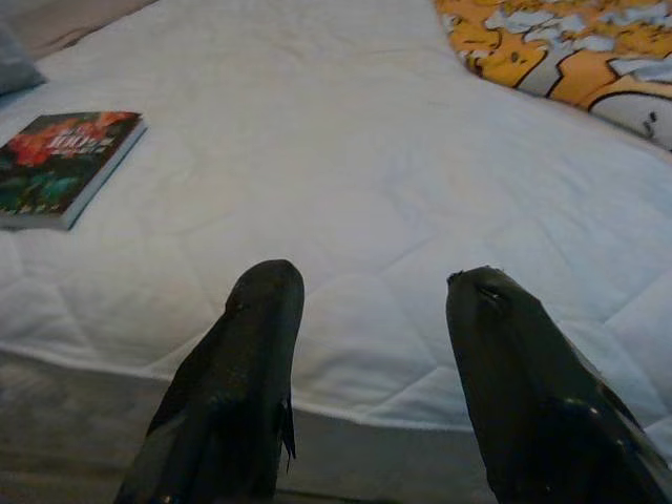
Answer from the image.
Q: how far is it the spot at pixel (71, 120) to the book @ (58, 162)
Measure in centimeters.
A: 9 centimetres.
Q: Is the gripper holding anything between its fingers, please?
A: No, there is nothing held between the gripper's fingers.
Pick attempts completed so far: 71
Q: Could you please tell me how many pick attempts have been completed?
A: 71 pick attempts.
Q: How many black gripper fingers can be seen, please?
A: Two gripper fingers.
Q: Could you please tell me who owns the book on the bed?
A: I'm sorry, but I can't tell who owns it from the photo.
